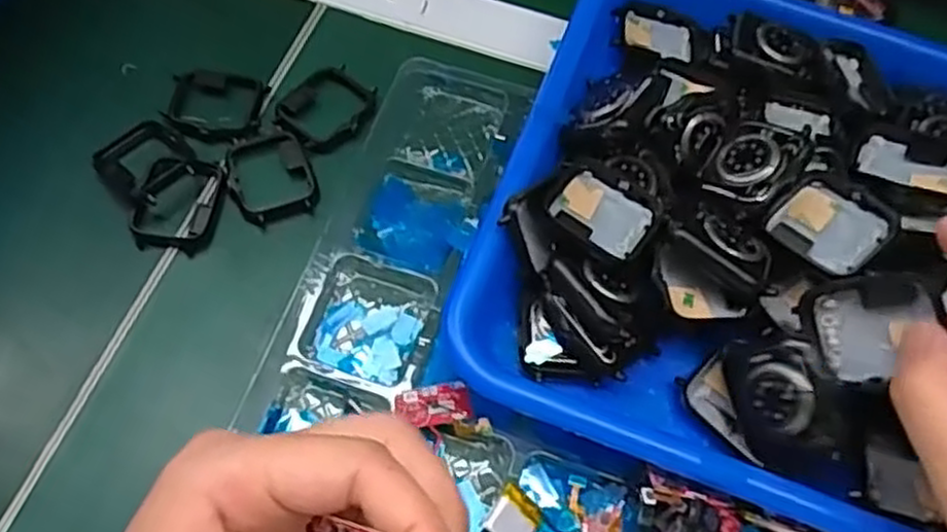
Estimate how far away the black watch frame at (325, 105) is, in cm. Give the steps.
Edges: (354, 78), (300, 143)
Actual size ≈ 4.1 cm
Apparent size = √((354 − 300)² + (143 − 78)²) = 85 px
Focal length ≈ 760 px
Depth = focal length × actual size ÷ apparent size = 760 × 4.1 ÷ 85 = 36.7 cm
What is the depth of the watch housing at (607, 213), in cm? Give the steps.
Edges: (555, 180), (647, 246)
Actual size ≈ 4.5 cm
Apparent size = √((647 − 555)² + (246 − 180)²) = 113 px
Depth = focal length × actual size ÷ apparent size = 760 × 4.5 ÷ 113 = 30.3 cm
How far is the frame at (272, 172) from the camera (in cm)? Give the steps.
Edges: (254, 137), (285, 219)
Actual size ≈ 4.0 cm
Apparent size = √((285 − 254)² + (219 − 137)²) = 88 px
Depth = focal length × actual size ÷ apparent size = 760 × 4.0 ÷ 88 = 34.5 cm
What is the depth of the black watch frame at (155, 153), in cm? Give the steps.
Edges: (105, 187), (176, 130)
Actual size ≈ 4.2 cm
Apparent size = √((176 − 105)² + (187 − 130)²) = 91 px
Depth = focal length × actual size ÷ apparent size = 760 × 4.2 ÷ 91 = 35.1 cm
